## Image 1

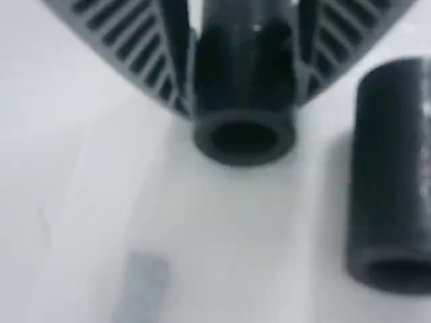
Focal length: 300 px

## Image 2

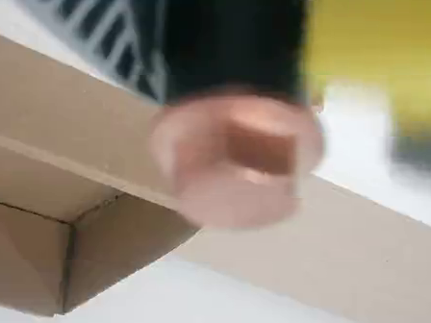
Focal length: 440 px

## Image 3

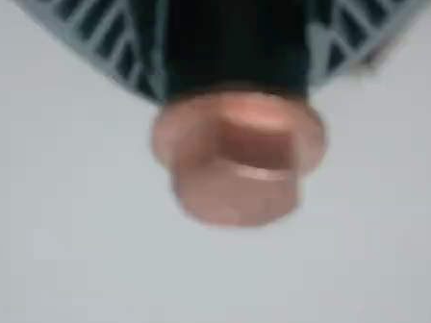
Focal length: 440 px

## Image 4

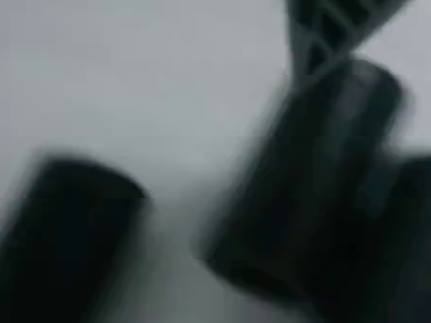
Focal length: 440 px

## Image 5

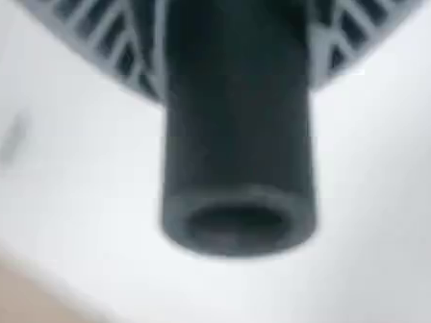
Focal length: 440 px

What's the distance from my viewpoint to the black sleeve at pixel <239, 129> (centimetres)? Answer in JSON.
{"result_cm": 9.8}
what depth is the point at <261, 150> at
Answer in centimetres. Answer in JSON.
{"result_cm": 9.7}
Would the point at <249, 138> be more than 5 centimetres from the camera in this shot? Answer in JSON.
{"result": true}
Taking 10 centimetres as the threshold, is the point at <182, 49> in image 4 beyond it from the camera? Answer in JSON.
{"result": true}
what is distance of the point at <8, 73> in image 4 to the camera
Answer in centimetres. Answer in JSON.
{"result_cm": 13.9}
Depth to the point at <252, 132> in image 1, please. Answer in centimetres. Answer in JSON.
{"result_cm": 13.1}
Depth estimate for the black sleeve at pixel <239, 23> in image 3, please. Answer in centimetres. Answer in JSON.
{"result_cm": 10.0}
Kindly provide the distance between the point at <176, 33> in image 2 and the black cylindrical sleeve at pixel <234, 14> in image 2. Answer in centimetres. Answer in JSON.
{"result_cm": 1.8}
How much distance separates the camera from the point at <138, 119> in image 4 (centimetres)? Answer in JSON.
{"result_cm": 14.5}
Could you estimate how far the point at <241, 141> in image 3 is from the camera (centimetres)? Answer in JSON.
{"result_cm": 9.4}
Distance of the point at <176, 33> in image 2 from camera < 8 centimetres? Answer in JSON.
{"result": false}
